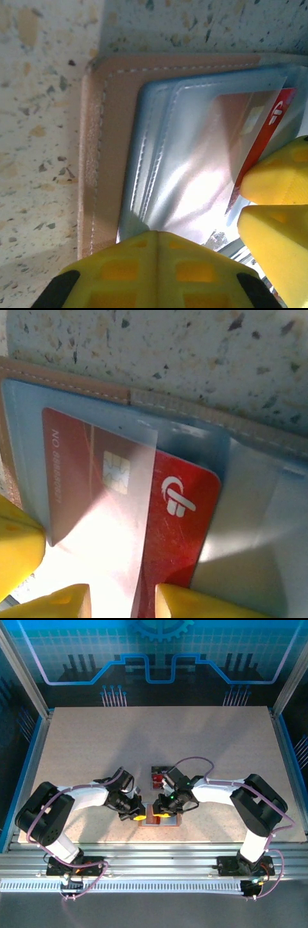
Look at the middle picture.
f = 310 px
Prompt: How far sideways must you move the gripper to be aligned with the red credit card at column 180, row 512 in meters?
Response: Looks like 0.014 m right.

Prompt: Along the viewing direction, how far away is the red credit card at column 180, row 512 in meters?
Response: 0.076 m or so.

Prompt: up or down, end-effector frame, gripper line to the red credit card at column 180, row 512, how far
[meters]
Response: That's 0.032 m up, gripper frame.

